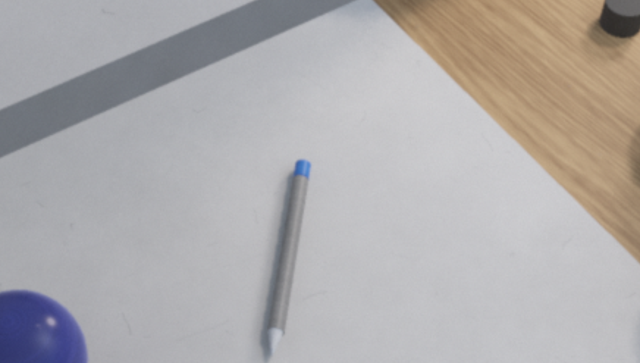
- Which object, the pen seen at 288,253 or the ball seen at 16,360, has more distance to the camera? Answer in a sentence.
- Of the two, the pen seen at 288,253 and the ball seen at 16,360, the farther is the pen.
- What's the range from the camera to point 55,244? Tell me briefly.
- The distance from the camera to point 55,244 is 581 mm.
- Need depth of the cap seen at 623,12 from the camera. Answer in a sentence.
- The image puts the cap seen at 623,12 at a depth of 688 mm.
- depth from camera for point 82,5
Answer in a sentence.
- From where the picture was taken, point 82,5 is about 221 mm away.
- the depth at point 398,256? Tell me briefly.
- From the lens, point 398,256 is about 586 mm away.
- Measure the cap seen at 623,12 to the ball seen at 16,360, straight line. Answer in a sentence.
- The distance of the cap seen at 623,12 from the ball seen at 16,360 is about 376 mm.
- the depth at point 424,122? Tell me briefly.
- The camera sees point 424,122 at a depth of 639 mm.
